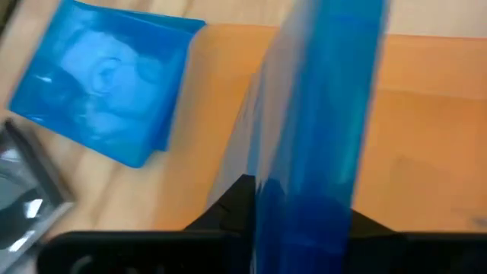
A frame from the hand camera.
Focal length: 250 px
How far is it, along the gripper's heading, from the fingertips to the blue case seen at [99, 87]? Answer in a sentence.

Counting only the direction the gripper points, the blue case seen at [99, 87] is ahead of the jaw tips by 13.6 centimetres.

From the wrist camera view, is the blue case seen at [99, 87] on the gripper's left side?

Yes.

